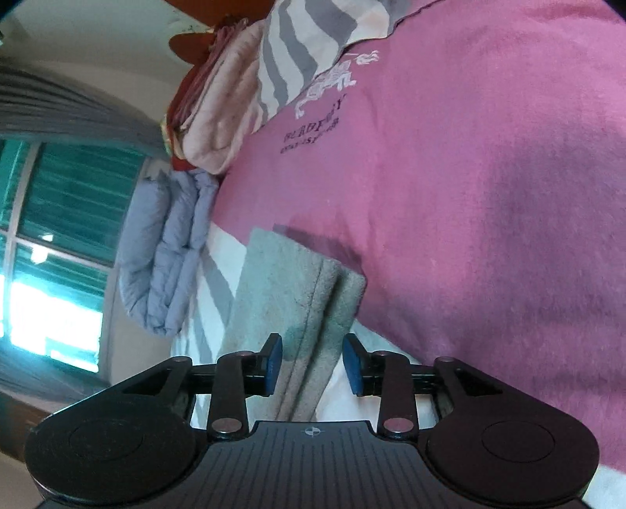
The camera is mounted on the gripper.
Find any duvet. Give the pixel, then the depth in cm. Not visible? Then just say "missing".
(168, 250), 80 centimeters
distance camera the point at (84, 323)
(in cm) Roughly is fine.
247
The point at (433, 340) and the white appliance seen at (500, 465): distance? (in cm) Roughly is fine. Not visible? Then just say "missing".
missing
